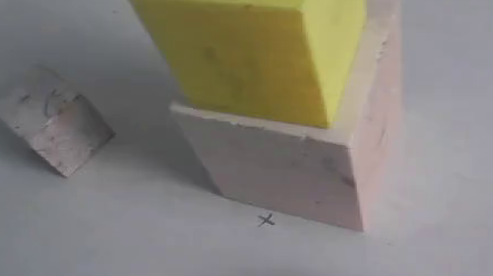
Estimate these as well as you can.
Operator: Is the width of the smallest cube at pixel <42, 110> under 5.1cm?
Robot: Yes
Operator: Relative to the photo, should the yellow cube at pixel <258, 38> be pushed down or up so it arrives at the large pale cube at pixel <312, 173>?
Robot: down
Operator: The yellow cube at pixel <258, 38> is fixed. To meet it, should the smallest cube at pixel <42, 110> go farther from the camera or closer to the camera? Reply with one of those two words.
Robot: closer
